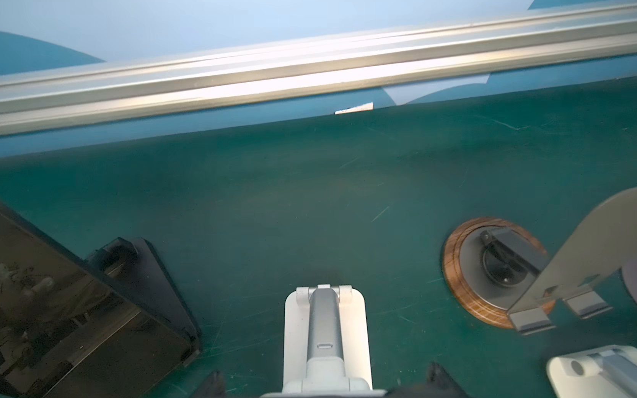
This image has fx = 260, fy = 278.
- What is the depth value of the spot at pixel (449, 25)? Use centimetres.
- 25.7 cm
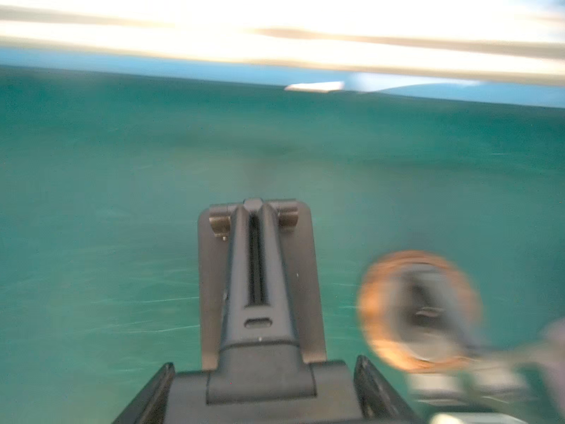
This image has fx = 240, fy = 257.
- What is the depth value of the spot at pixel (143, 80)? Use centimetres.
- 25.2 cm
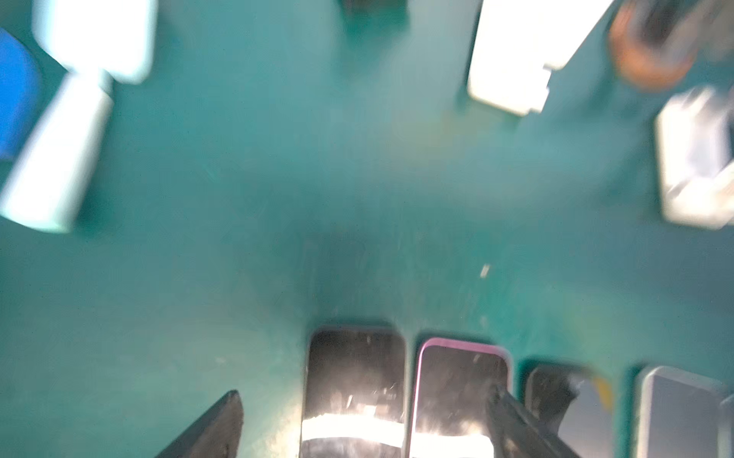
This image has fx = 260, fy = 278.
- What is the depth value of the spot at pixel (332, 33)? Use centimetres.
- 24.0 cm
